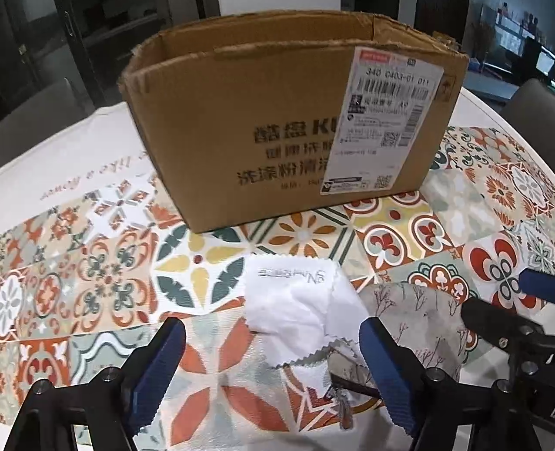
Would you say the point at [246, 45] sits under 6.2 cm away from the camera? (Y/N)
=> N.
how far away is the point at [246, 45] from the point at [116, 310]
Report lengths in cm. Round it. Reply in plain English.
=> The direct distance between the point at [116, 310] and the point at [246, 45] works out to 21 cm.
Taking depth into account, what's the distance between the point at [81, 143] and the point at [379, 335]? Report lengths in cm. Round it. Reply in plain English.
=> As the crow flies, the point at [81, 143] to the point at [379, 335] is 52 cm.
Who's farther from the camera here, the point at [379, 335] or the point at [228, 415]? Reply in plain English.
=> Of the point at [379, 335] and the point at [228, 415], the one with the larger depth is the point at [228, 415].
